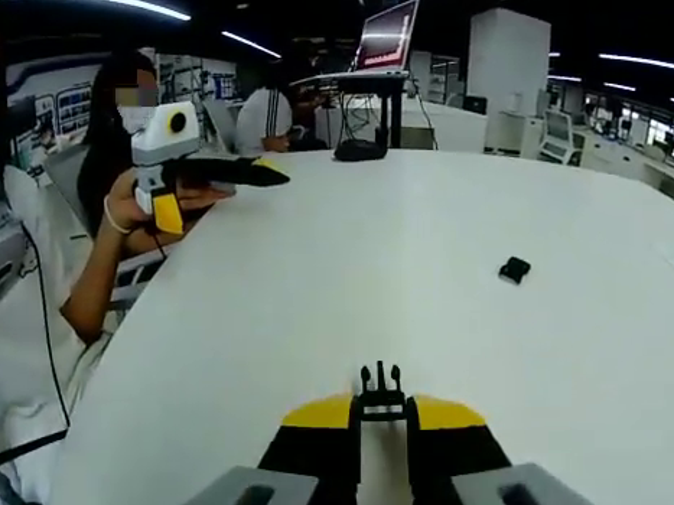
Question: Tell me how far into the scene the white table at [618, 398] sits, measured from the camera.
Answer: Approx. 10.6 cm

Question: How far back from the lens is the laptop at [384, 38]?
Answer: Approx. 77.6 cm

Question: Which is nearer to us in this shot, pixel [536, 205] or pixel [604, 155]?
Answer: Pixel [536, 205]

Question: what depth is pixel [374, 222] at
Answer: Approx. 31.5 cm

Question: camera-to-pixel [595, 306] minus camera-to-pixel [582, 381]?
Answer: Approx. 5.5 cm

